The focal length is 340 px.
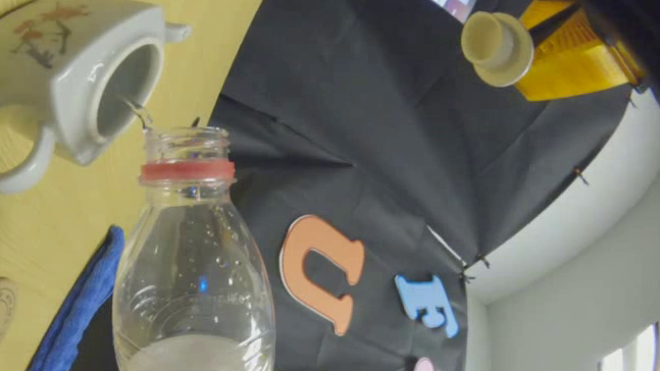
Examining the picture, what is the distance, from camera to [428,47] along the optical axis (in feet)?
3.419

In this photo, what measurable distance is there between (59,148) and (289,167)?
1.058 m

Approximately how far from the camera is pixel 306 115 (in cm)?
121.9

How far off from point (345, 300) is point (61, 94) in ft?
3.373

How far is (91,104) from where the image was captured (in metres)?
0.102

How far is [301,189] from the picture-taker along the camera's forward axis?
113.5 centimetres

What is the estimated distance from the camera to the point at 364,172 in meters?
1.422

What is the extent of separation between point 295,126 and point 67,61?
118.6 centimetres

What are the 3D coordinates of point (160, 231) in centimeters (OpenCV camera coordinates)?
(-5.3, 1.6, 9.2)

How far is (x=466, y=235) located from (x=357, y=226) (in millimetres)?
817

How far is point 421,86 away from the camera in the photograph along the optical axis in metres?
1.073

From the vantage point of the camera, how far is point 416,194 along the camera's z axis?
1.497m

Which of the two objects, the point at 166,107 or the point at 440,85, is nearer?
the point at 166,107

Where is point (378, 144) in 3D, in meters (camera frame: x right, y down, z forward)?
(0.202, -0.188, 1.302)

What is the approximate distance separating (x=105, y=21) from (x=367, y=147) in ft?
4.111

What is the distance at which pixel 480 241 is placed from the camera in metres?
1.740

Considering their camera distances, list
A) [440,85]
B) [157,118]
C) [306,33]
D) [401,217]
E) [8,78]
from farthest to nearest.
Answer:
1. [401,217]
2. [440,85]
3. [306,33]
4. [157,118]
5. [8,78]

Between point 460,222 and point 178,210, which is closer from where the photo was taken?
point 178,210

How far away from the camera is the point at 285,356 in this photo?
0.722 meters

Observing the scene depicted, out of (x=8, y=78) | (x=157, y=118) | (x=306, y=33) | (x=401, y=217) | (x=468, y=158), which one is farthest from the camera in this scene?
(x=401, y=217)

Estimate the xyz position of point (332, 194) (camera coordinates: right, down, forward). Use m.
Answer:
(0.008, 0.035, 1.223)

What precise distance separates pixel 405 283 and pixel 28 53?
54.69 inches

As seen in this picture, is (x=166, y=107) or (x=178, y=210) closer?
(x=178, y=210)
